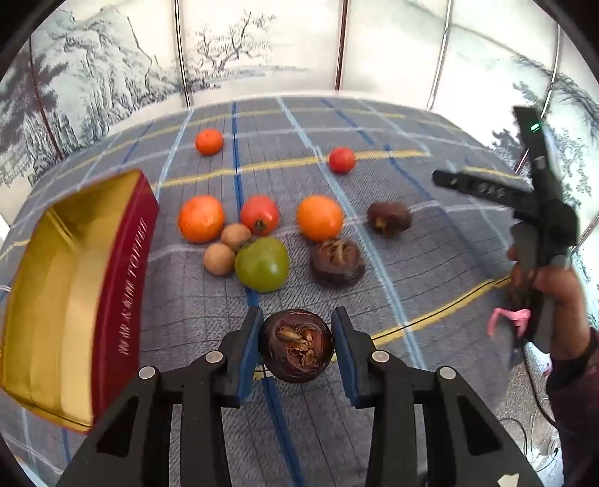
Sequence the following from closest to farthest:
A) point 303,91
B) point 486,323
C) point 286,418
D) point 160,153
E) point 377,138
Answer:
point 286,418 → point 486,323 → point 160,153 → point 377,138 → point 303,91

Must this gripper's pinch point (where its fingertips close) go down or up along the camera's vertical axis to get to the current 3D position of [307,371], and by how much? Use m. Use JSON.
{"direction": "down", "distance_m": 0.018}

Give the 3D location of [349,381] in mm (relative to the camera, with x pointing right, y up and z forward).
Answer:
(18, -45, 72)

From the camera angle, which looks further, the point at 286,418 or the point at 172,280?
the point at 172,280

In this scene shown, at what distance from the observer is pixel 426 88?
26.98 inches

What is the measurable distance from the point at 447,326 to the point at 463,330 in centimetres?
1.7

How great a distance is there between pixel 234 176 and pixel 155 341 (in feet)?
0.635

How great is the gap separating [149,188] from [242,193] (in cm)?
10.1

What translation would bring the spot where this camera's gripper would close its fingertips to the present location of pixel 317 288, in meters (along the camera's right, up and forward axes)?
(0.014, 0.010, 0.037)

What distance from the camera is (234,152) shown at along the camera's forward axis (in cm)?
28.6

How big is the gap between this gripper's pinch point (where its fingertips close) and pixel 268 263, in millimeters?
39

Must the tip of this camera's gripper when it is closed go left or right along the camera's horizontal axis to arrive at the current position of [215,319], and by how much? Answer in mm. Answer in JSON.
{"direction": "left", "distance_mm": 56}

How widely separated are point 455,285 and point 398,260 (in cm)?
6.1

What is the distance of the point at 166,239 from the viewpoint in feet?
0.625

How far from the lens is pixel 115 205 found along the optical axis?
150 millimetres

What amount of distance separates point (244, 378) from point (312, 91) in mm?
667

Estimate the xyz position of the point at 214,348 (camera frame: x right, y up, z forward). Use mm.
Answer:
(-53, -60, 133)

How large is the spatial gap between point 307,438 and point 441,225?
23.2 centimetres

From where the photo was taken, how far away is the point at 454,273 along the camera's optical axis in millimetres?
178

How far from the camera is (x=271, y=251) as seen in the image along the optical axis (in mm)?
151

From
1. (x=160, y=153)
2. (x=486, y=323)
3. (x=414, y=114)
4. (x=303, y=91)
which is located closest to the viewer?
(x=486, y=323)

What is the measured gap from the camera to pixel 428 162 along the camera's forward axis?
0.298 meters

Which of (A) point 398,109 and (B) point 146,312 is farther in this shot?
(A) point 398,109

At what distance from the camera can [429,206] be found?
0.230m

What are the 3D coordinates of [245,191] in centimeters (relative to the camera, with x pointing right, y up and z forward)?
(-5.5, 6.6, 23.1)

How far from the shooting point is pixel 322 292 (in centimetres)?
16.6

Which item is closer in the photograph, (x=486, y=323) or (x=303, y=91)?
(x=486, y=323)
